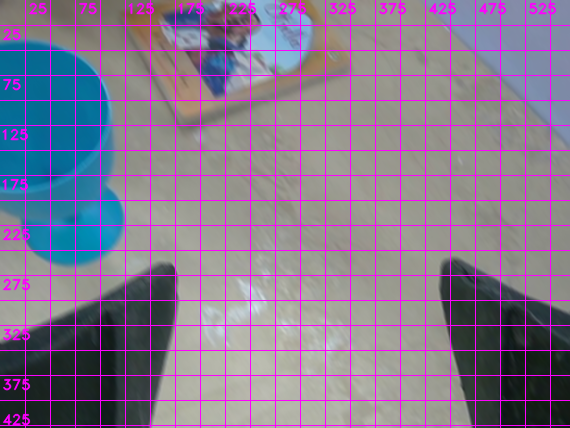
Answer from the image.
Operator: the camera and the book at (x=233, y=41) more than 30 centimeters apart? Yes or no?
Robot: yes
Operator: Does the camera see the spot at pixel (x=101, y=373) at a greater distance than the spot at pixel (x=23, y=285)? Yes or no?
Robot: no
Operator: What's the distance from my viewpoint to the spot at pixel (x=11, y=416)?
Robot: 6.9 centimeters
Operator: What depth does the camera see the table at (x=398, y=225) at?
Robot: 46.7 centimeters
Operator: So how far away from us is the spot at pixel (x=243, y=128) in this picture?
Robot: 45.7 centimeters
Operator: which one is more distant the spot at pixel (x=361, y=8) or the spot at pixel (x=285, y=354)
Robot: the spot at pixel (x=361, y=8)
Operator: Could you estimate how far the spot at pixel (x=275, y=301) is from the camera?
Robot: 40.9 centimeters
